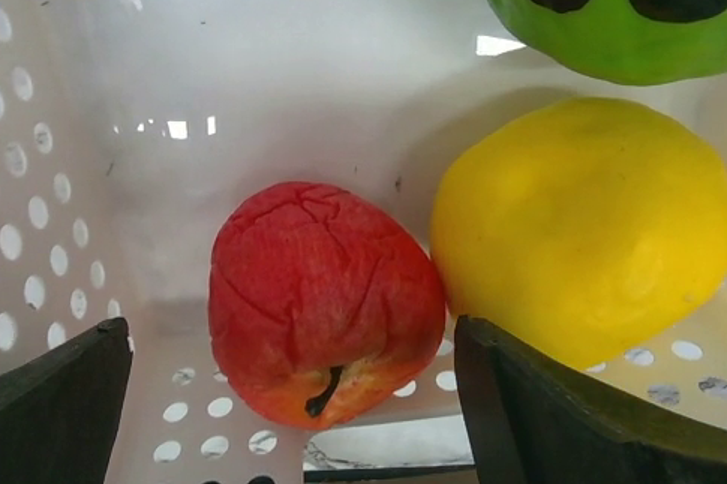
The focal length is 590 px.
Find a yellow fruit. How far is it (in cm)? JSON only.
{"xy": [585, 224], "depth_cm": 13.5}
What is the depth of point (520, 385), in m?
0.104
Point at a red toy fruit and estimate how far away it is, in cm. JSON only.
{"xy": [329, 306], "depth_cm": 13.9}
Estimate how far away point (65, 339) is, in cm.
15.9
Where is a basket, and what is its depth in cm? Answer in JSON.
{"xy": [75, 74], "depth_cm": 16.9}
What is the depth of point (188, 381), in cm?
20.1
